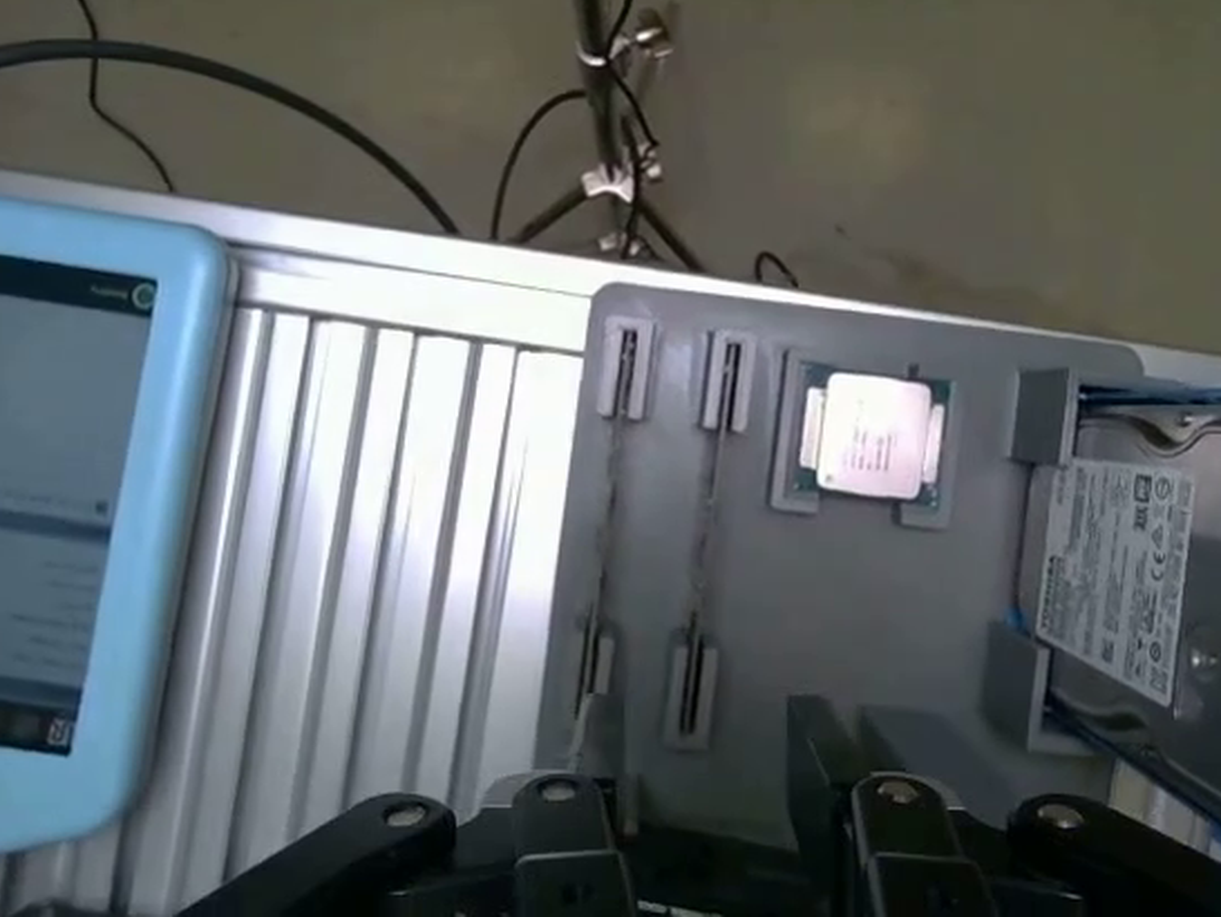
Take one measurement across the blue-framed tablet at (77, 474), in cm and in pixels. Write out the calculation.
Physical span: about 21.1 cm
Edges: (77, 211), (77, 835)
Span in pixels = 835 - 211 = 624 px
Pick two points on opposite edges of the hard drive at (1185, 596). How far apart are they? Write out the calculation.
Physical span: about 9.9 cm
Edges: (1185, 408), (1185, 797)
Span in pixels = 797 - 408 = 389 px
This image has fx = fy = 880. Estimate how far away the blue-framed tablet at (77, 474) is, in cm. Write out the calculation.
Depth = focal length * physical span / span in pixels = 880 * 21.1 / 624 = 29.8 cm
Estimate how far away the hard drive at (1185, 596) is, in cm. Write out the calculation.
Depth = focal length * physical span / span in pixels = 880 * 9.9 / 389 = 22.4 cm
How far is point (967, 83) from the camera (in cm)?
119.4
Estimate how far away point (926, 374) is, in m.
0.323
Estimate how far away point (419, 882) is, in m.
0.087
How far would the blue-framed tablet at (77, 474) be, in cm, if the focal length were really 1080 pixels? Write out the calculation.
Depth = focal length * physical span / span in pixels = 1080 * 21.1 / 624 = 36.5 cm
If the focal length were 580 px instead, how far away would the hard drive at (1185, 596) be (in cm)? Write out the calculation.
Depth = focal length * physical span / span in pixels = 580 * 9.9 / 389 = 14.8 cm
